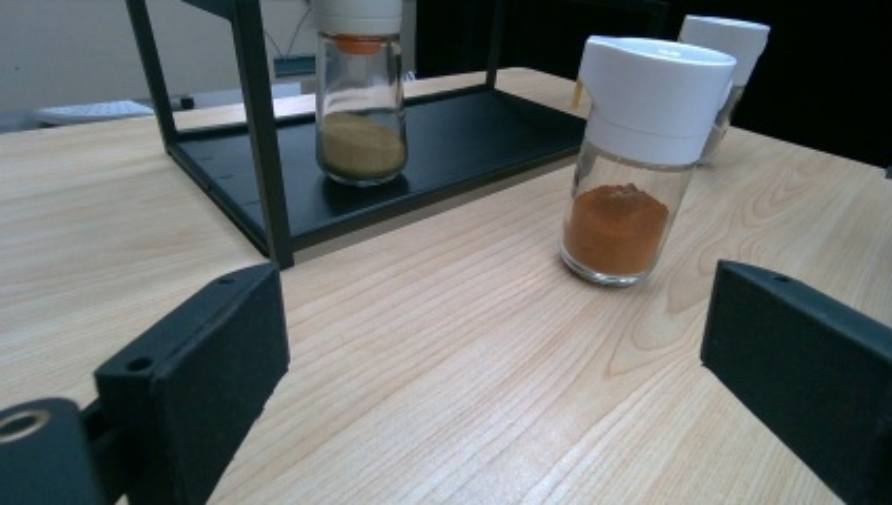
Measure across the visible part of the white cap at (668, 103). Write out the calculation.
True span: about 6.3 cm
Opposite edges: (587, 87), (715, 113)
Span in the image = sqrt((715 - 587)^2 + (113 - 87)^2) = 131 px
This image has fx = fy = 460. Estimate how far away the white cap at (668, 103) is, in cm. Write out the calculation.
Distance = focal length * true span / span in the image = 460 * 6.3 / 131 = 22.1 cm
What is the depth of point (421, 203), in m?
0.349
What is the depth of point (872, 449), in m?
0.065
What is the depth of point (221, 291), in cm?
8.1
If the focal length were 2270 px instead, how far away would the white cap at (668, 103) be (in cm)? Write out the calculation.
Distance = focal length * true span / span in the image = 2270 * 6.3 / 131 = 109.2 cm
